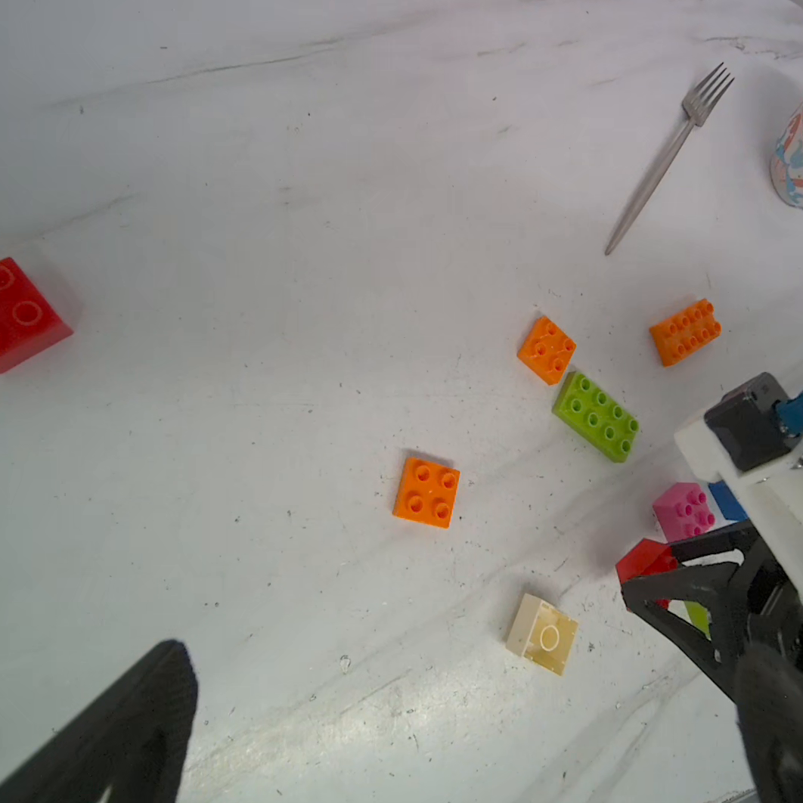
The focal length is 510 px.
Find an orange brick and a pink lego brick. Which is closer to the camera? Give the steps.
Orange brick: pixel (431, 483), depth ≈ 28.7 cm
Pink lego brick: pixel (683, 512), depth ≈ 35.4 cm
Compare the depths: 28.7 < 35.4
Closer to the camera: orange brick
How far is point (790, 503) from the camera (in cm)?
22.4
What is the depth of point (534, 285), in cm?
35.2
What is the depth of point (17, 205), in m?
0.23
